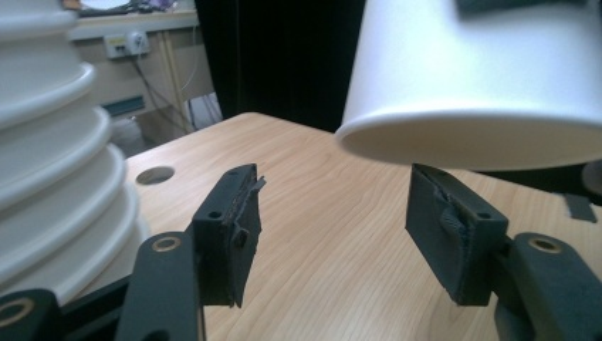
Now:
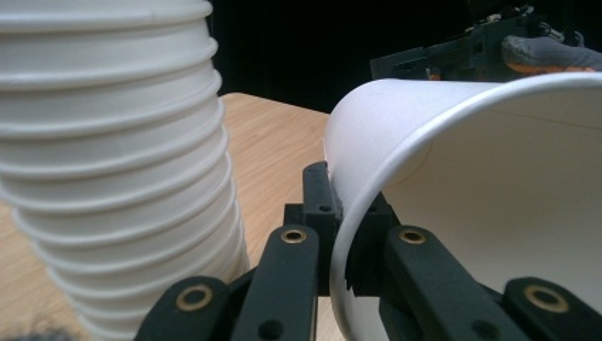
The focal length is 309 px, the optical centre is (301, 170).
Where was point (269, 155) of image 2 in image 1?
[275, 188]
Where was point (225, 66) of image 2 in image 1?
[251, 81]
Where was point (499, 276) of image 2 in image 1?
out of view
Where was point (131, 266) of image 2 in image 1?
out of view
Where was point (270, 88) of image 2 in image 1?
[296, 104]
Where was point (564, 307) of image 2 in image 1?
on the gripper
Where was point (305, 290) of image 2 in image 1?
on the gripper
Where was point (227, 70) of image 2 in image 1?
[254, 85]
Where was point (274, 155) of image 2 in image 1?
[281, 188]
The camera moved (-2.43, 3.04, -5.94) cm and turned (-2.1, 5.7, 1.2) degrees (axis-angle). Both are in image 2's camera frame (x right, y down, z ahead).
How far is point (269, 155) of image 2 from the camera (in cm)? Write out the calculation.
In image 1: (275, 188)
Lens distortion: small
Without the rotation = (275, 188) rotated by (2.1, -5.7, -1.2) degrees = (244, 178)
Parallax in x = 244 - 269 = -25 px
Pixels from centre = 244 - 301 = -57 px
Depth = (focal length * move right - pixels from centre * move ahead) / parallax = (309 * (-2.43) - (-57) * (-5.94)) / (-25) = (-750.87 - 338.58) / (-25) = -1089.45 / (-25) = 43.6 cm
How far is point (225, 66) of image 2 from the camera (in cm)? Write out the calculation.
In image 1: (251, 81)
Lens distortion: small
Without the rotation = (251, 81) rotated by (2.1, -5.7, -1.2) degrees = (216, 68)
Parallax in x = 216 - 225 = -9 px, too small to triangulate
Estimated depth ≈ 145.3 cm
